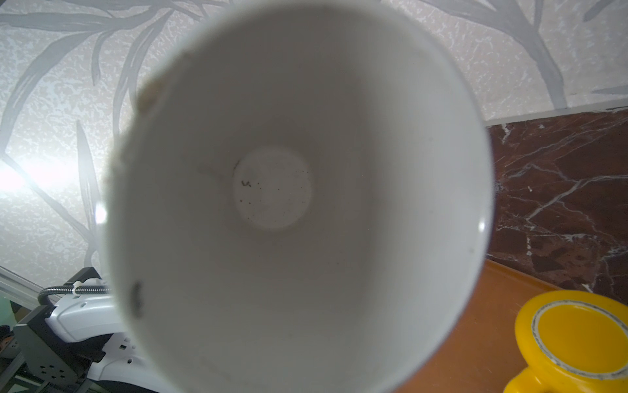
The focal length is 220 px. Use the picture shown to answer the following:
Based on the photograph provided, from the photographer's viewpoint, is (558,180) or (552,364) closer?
(552,364)

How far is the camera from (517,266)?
0.307m

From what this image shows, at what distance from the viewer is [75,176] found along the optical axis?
558mm

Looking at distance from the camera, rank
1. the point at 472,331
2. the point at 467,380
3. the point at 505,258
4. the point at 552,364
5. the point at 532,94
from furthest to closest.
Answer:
the point at 532,94
the point at 505,258
the point at 472,331
the point at 467,380
the point at 552,364

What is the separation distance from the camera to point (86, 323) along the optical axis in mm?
265

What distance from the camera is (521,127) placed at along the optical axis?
0.444 meters

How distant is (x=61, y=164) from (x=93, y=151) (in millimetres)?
77

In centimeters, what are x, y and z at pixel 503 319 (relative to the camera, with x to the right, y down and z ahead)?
(25.1, 14.4, 27.9)

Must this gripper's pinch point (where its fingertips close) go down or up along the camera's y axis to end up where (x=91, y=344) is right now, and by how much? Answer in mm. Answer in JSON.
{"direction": "down", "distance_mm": 135}

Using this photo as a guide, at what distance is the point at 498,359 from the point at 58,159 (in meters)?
0.925

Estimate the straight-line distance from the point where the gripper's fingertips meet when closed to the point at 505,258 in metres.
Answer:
0.376

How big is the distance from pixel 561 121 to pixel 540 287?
0.303 metres

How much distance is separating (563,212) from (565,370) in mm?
243

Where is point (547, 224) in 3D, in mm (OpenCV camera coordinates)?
(343, 34, 313)

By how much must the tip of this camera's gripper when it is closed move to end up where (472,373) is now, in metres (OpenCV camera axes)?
(0.206, 0.150, 0.175)

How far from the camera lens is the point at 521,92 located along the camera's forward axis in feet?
1.484

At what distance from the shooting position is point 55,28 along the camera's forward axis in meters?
0.509

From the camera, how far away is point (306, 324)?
2.75 inches

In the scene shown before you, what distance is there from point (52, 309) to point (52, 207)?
449mm

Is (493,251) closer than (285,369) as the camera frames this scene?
No

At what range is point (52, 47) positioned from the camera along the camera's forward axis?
51.2 centimetres

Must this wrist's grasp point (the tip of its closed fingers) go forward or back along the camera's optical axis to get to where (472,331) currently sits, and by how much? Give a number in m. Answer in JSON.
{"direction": "forward", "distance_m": 0.202}

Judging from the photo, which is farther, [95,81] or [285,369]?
[95,81]

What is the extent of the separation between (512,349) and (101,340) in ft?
1.755

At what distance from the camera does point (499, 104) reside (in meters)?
0.499

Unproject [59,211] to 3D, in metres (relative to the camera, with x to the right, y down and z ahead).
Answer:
(-0.626, 0.029, 0.559)

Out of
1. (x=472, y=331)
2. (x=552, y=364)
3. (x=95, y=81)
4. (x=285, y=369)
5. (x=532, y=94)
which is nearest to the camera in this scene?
(x=285, y=369)
